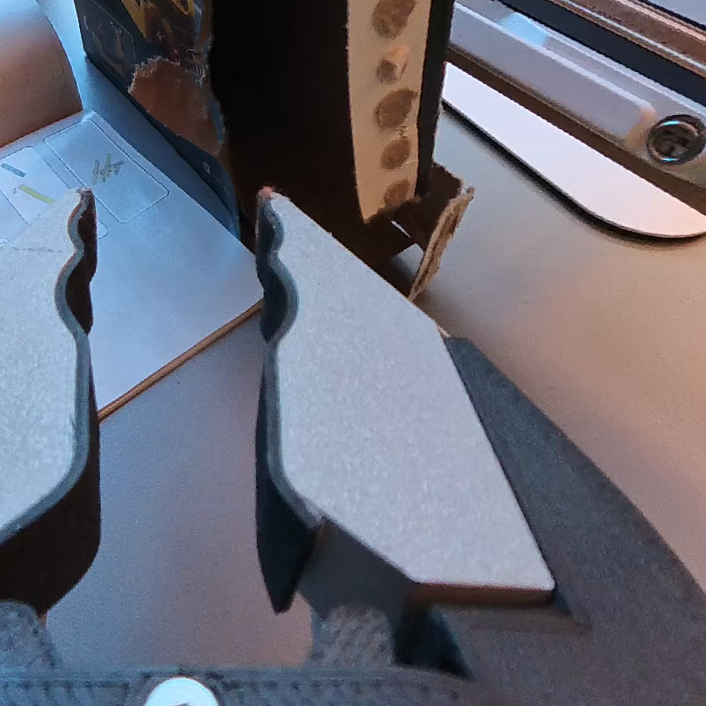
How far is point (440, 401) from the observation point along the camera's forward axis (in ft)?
0.296

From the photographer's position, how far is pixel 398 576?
71 mm

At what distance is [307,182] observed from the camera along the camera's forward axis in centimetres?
19.5

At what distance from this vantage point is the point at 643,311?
244 mm

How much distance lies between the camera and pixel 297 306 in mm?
101

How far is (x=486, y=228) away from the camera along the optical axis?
9.98 inches

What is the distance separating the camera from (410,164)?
17.6cm

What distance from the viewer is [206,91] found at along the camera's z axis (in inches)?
7.46

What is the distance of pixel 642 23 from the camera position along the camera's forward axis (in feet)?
0.607
